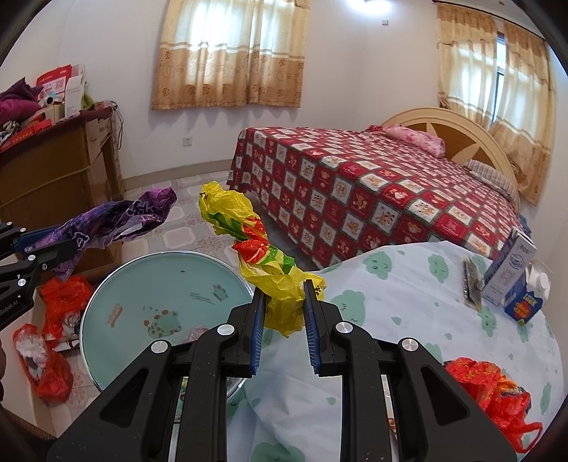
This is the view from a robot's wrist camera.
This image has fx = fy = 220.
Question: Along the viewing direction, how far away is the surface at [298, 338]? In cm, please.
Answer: 20.1 cm

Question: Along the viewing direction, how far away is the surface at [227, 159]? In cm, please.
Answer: 214.3 cm

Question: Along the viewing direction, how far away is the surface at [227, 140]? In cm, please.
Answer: 203.4 cm

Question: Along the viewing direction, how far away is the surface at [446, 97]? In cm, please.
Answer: 153.1 cm

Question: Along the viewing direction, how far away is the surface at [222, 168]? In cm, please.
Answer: 216.3 cm

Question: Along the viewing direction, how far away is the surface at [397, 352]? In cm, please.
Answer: 6.0 cm

